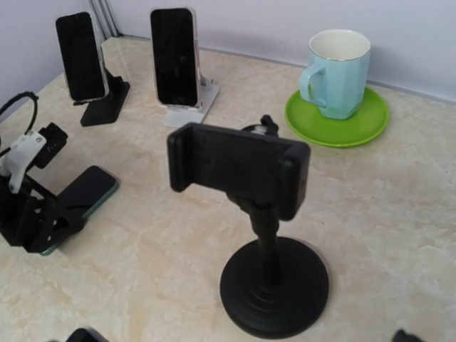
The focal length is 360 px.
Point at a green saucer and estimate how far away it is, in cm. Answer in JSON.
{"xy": [355, 131], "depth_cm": 49.5}
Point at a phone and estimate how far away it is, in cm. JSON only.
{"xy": [173, 25], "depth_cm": 49.5}
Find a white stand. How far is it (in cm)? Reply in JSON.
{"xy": [178, 117], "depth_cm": 58.0}
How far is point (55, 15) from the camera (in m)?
0.763
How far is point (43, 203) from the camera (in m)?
0.400
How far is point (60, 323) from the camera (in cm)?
37.6
